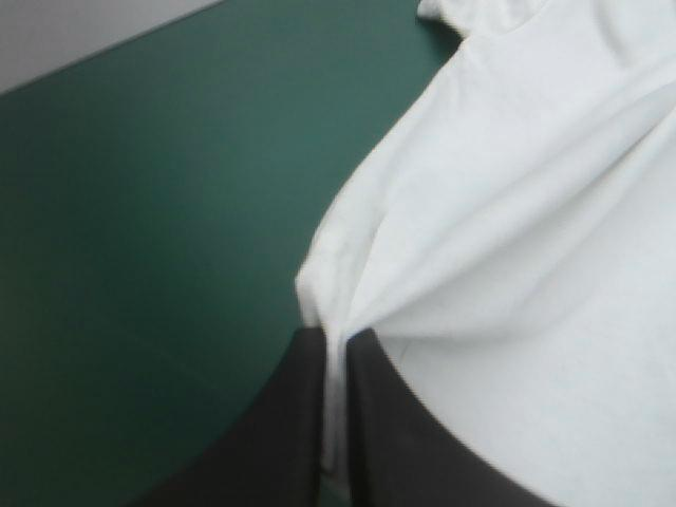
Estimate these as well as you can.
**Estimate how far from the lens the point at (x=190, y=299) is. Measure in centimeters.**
39.0 cm

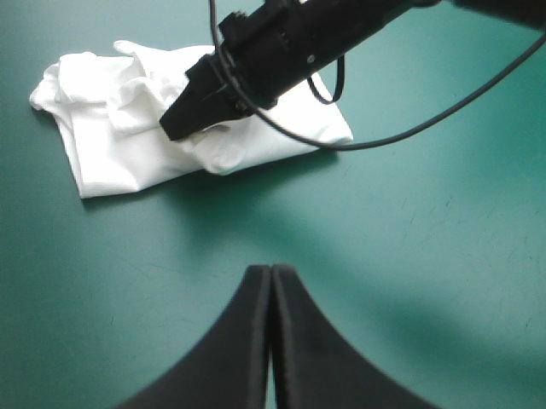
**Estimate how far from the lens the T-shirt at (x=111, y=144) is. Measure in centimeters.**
40.7 cm

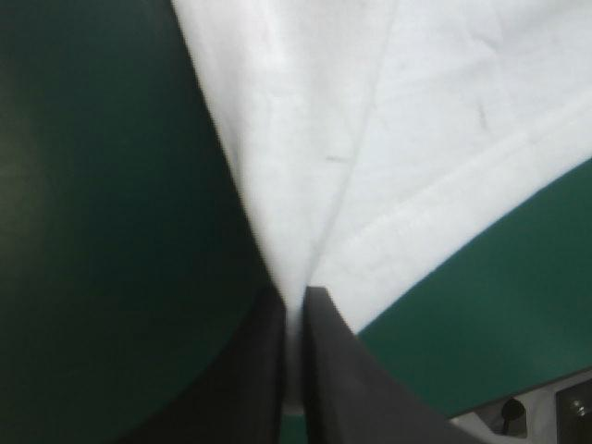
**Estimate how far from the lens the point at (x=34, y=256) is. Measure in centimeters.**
13.2 cm

